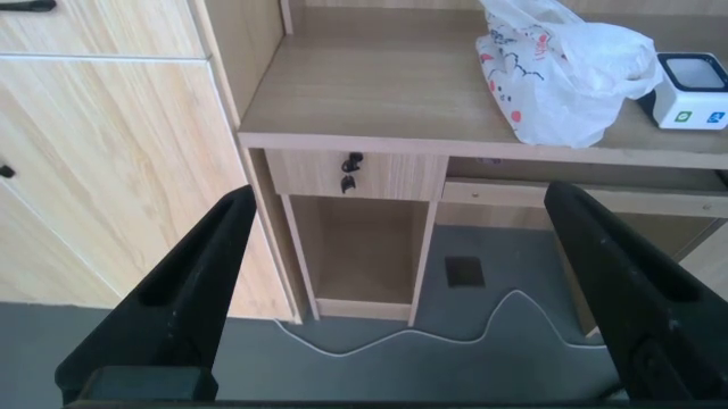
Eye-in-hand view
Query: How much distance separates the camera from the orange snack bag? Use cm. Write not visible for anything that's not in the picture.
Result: not visible
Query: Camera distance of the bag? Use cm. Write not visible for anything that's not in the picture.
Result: 44.6 cm
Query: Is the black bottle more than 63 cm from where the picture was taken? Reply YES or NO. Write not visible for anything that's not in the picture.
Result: not visible
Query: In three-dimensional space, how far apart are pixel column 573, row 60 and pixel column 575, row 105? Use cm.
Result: 5.5 cm
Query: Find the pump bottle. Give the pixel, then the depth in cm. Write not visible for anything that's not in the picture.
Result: not visible
